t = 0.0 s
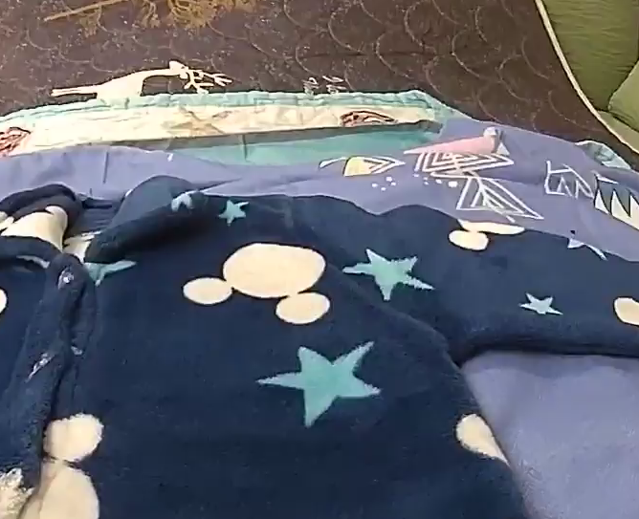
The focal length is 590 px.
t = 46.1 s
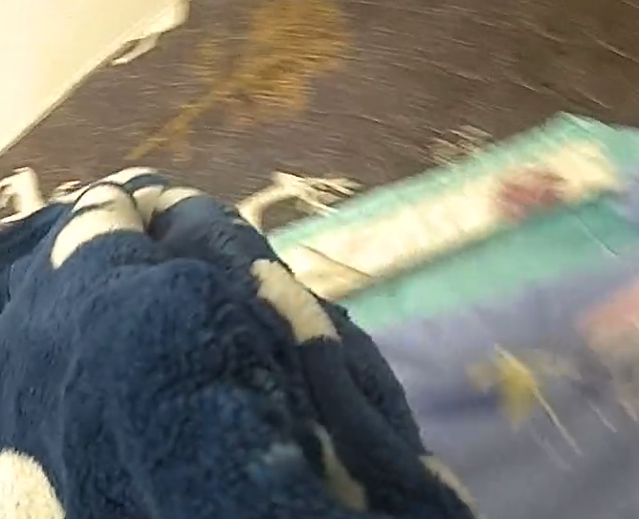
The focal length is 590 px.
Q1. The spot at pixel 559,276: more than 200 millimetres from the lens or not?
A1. Yep.

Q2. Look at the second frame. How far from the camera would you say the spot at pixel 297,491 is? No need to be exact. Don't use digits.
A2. Seventy-four millimetres.

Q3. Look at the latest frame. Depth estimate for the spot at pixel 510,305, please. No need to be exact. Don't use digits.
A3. Four hundred ninety-seven millimetres.

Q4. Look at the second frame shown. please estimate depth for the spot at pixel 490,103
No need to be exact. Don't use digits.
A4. Seven hundred sixty-four millimetres.

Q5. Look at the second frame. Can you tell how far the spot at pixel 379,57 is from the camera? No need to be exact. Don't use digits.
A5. Eight hundred sixty-one millimetres.

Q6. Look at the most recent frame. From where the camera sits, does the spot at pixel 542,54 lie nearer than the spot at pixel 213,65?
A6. Yep.

